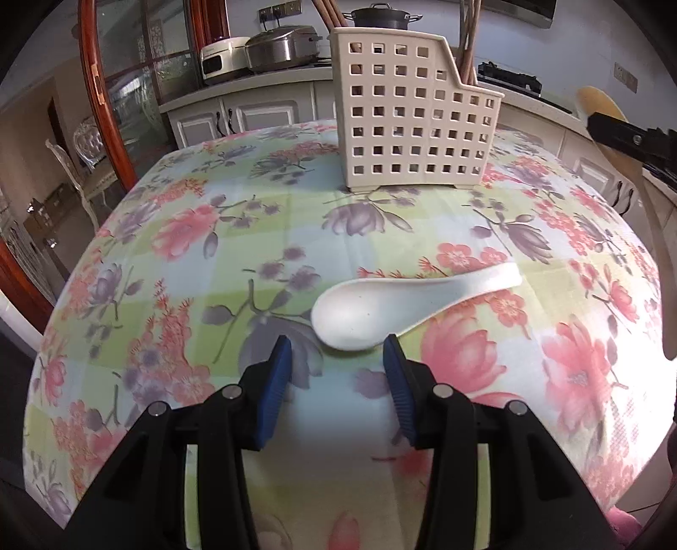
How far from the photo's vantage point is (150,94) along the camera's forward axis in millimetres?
816

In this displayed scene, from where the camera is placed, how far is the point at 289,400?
117mm

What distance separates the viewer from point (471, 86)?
0.485 feet

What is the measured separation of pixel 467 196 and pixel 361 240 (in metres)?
0.129

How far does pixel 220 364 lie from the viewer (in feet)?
0.424

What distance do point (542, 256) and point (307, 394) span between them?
207mm

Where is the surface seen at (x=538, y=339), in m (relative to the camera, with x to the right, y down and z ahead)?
(0.125, 0.038, 0.124)

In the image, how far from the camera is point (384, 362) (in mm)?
120

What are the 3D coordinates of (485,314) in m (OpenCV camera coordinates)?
(0.090, 0.022, 0.140)

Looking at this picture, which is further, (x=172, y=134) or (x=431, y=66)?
(x=172, y=134)

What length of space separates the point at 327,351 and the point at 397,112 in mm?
185

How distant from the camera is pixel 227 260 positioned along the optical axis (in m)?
0.181

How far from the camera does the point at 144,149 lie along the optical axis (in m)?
0.934

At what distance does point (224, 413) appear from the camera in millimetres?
66

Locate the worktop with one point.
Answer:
(212,254)

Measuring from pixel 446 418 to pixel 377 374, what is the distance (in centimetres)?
6.0

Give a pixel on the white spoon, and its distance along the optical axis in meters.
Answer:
[406, 305], 0.144 meters

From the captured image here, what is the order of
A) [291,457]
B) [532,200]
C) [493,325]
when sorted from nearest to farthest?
[291,457] < [493,325] < [532,200]

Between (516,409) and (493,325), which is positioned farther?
(493,325)
